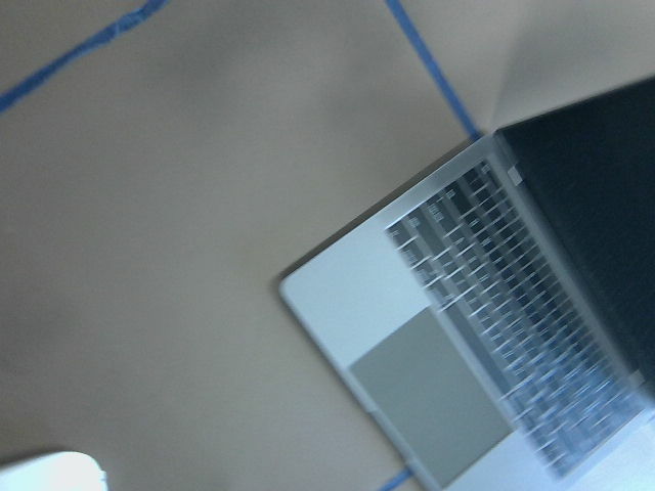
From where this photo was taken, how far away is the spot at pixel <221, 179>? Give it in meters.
0.345 m

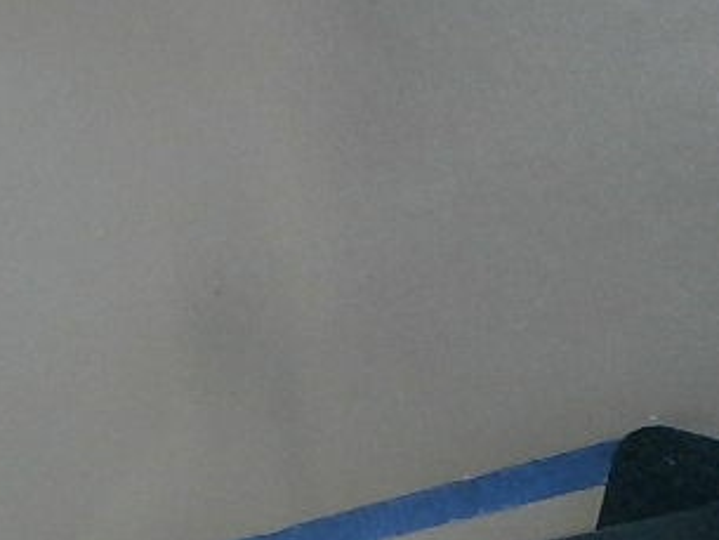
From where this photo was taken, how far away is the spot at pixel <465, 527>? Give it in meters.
0.274 m

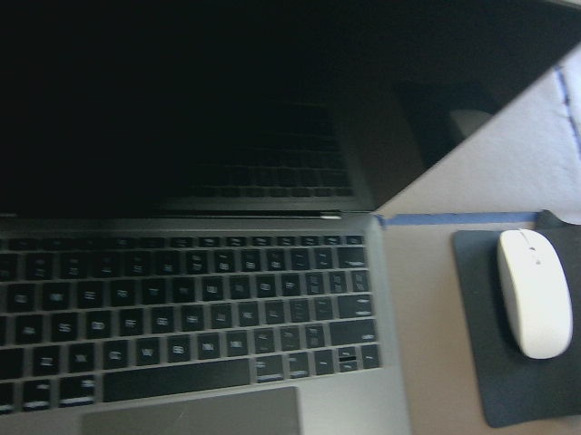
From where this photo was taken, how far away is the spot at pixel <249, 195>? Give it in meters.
0.284 m

